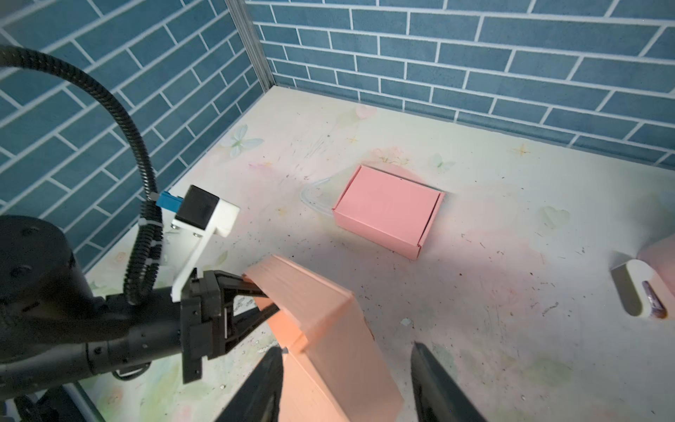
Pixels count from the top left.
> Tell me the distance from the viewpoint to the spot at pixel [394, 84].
56.2 cm
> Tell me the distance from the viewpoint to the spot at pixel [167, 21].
50.2 cm
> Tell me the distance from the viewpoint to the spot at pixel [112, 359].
18.0 cm
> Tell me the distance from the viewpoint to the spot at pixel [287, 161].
53.8 cm
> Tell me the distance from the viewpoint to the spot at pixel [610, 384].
27.0 cm
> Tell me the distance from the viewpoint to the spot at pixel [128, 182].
53.3 cm
